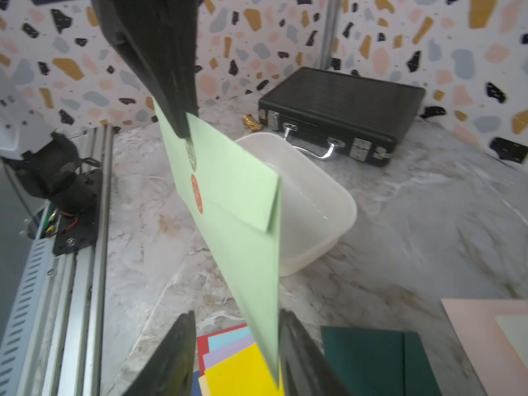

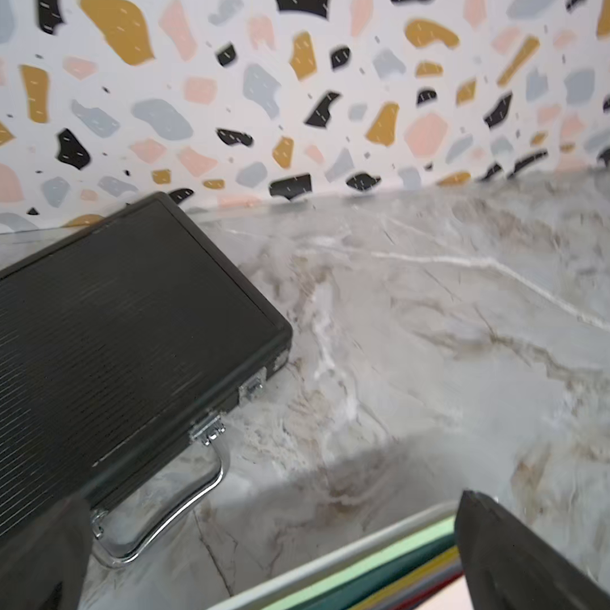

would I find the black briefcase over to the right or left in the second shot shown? left
